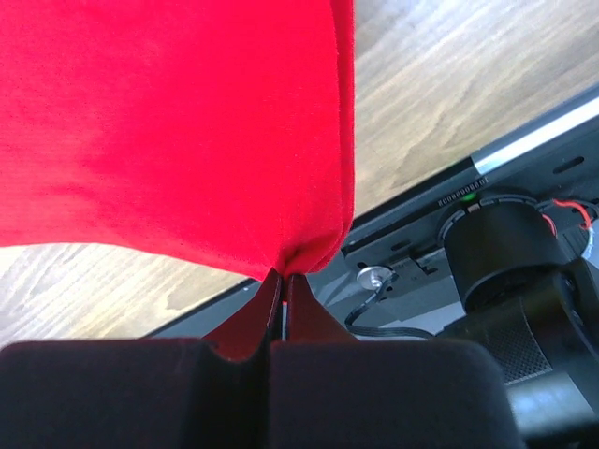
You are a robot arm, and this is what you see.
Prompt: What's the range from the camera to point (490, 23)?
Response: 16.9 centimeters

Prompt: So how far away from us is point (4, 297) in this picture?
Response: 34.3 centimeters

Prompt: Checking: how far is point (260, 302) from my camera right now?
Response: 10.5 centimeters

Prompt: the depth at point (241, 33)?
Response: 16.1 centimeters

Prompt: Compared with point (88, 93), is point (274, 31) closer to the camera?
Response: yes

